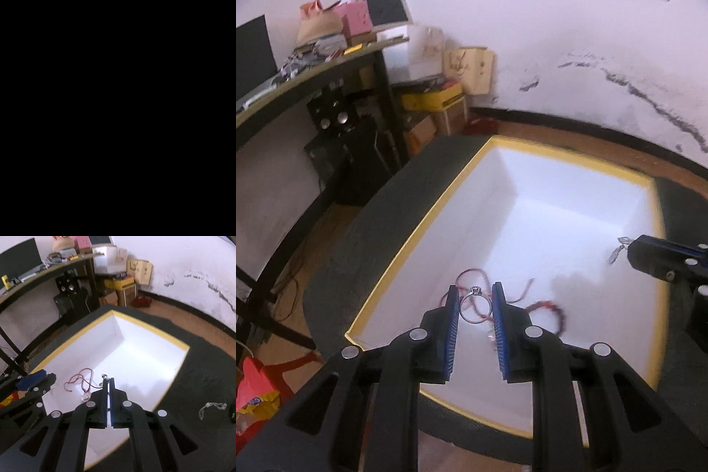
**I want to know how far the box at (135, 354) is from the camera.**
35.1 cm.

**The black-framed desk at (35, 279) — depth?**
41.7 cm.

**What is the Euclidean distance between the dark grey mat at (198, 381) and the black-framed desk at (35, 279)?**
92.8 cm.

